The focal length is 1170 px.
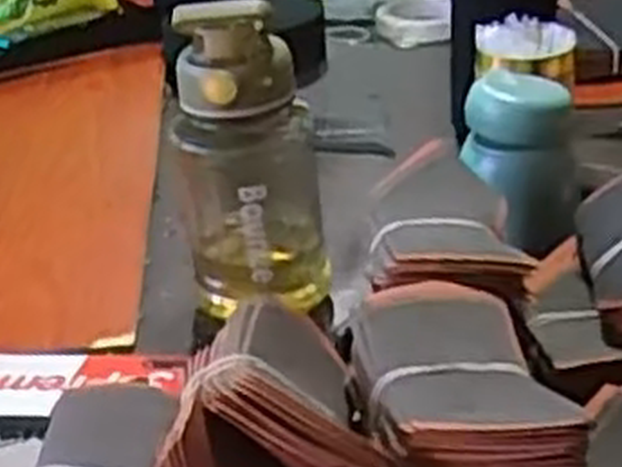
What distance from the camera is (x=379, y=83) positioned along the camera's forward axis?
1.260 meters

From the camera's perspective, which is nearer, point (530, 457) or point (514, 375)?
point (530, 457)

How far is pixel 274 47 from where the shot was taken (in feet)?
2.381

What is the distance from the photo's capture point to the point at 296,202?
0.779m

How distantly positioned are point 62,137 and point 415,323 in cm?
67.2

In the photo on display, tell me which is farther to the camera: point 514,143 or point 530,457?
point 514,143

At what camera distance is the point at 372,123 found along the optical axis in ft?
3.677

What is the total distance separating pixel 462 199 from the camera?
664 mm

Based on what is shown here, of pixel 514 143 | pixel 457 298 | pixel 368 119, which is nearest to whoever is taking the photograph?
pixel 457 298

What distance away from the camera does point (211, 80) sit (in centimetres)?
71.3

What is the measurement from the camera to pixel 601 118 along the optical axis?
105.2 centimetres

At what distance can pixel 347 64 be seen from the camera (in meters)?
1.315

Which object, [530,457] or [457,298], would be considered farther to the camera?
[457,298]

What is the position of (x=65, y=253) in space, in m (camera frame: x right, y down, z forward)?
(-0.190, 0.015, 0.903)

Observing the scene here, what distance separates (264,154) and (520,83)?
6.77 inches

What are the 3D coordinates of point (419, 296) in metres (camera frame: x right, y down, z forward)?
(0.051, 0.030, 0.554)

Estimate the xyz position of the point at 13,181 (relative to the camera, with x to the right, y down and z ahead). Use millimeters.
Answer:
(-268, -47, 1047)

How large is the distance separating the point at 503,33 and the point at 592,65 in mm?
301

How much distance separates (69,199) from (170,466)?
575 mm

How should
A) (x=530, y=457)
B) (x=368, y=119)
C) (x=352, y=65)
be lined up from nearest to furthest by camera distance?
(x=530, y=457) → (x=368, y=119) → (x=352, y=65)

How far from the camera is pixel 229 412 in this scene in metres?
0.464

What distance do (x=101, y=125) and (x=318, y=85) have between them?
0.768 ft

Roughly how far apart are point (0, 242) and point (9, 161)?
0.597 ft
